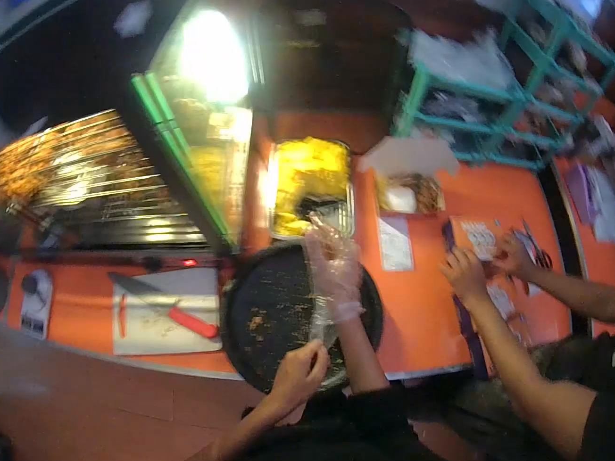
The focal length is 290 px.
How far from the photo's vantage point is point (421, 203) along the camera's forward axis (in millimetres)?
729

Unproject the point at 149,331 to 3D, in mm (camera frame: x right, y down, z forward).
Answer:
(-379, 245, 599)

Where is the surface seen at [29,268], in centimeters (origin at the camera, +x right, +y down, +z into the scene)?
(-90.1, 11.2, 61.4)

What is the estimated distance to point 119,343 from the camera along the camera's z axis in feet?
1.924

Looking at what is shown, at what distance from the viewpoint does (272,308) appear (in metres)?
0.613

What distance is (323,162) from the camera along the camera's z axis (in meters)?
0.736

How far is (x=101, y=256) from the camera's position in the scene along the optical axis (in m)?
0.623

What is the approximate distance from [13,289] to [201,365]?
775mm

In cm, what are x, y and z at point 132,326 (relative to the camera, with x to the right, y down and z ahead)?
(-43.2, 24.1, 60.0)

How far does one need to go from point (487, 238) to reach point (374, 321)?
0.389 meters

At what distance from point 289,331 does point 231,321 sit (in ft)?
0.426

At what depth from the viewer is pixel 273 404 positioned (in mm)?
370

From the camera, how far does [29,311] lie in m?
0.561

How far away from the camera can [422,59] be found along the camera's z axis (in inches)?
20.50

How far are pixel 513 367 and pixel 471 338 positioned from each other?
0.219m

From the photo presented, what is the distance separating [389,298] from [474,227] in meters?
0.296

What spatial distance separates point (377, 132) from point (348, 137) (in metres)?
0.225

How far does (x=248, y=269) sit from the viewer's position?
2.086ft
